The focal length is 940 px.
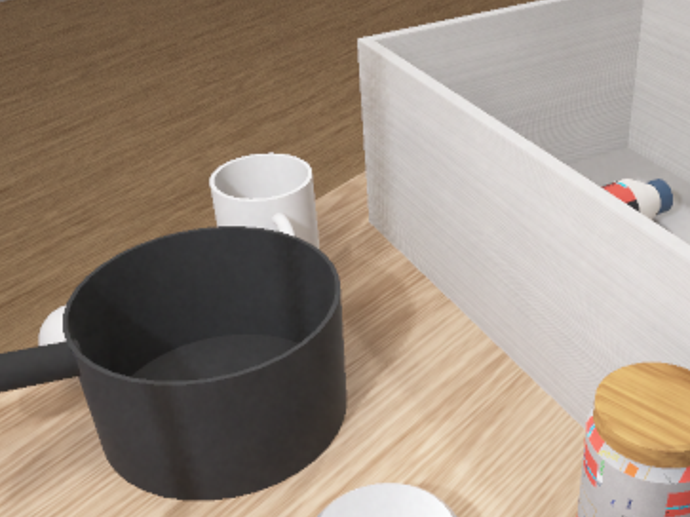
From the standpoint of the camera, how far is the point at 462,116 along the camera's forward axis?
634mm

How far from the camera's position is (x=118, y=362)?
0.666 m

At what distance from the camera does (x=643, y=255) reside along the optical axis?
1.622 ft

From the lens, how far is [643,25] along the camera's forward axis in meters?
0.862

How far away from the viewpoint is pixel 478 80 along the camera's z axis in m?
0.814

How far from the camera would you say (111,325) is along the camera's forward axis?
652 mm

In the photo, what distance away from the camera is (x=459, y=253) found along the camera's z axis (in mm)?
700
